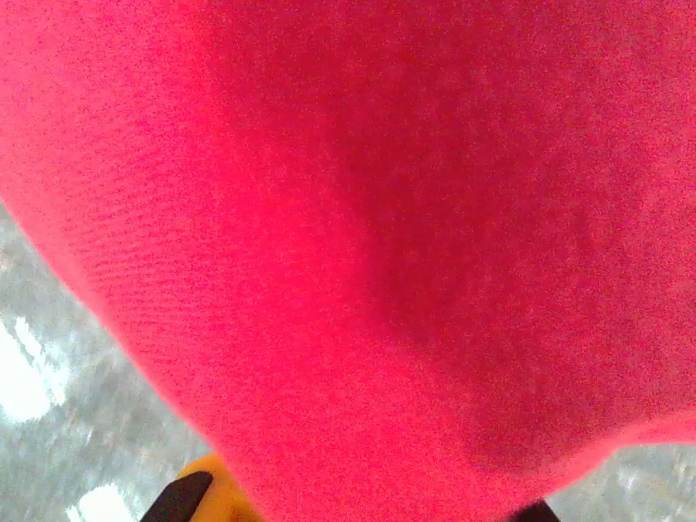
Roughly how far is point (621, 399) from point (57, 426) in the actual scene (millimetres)?

Approximately 140 mm.

Where along the depth axis is point (545, 419), counting from the camera (millimetres)?

The depth is 101 mm.

is the camera less than 40 mm away from point (340, 475)

no

How far does the camera sit from point (99, 425) (millimetres)?

Roughly 103 mm.

Measure how far point (340, 475) and point (270, 375) are from each other. In millimetres, please.

They're about 25 mm apart.

